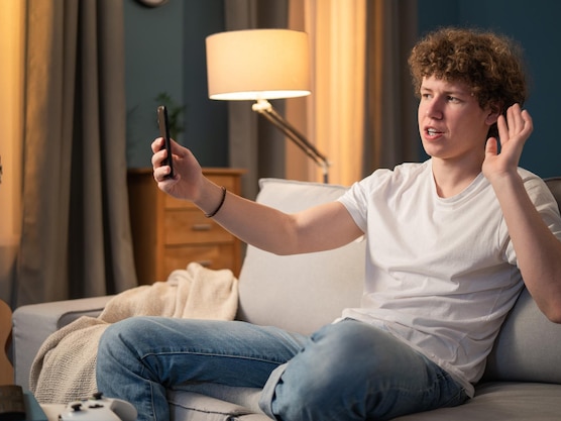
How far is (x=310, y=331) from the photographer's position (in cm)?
214

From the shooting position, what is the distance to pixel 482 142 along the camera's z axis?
1780 mm

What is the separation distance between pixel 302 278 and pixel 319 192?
262mm

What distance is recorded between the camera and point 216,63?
309 cm

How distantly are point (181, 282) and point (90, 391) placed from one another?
581 mm

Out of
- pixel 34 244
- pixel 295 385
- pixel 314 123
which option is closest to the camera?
pixel 295 385

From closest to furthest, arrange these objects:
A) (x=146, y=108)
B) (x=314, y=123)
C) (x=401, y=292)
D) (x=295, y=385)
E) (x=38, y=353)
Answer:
(x=295, y=385) → (x=401, y=292) → (x=38, y=353) → (x=146, y=108) → (x=314, y=123)

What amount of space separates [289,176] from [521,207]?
3064 millimetres

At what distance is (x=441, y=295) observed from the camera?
5.41 ft

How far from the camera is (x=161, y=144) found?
166cm

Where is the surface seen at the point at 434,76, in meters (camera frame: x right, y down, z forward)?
(0.34, -0.29, 1.77)

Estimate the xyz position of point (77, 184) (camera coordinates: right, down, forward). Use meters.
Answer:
(-0.89, -0.11, 3.56)

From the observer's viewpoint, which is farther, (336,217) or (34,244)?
(34,244)

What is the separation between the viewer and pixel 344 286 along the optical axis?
209 centimetres

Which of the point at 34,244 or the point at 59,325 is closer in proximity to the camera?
the point at 59,325

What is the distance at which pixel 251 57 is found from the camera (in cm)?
299

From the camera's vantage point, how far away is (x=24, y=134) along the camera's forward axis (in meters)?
3.40

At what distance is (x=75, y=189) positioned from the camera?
3.56 metres

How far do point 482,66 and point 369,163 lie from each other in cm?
306

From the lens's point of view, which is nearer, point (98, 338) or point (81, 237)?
point (98, 338)

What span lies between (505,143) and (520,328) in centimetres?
41

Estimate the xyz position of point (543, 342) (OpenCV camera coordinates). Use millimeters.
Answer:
(547, 275, 1685)

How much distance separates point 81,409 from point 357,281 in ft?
3.35
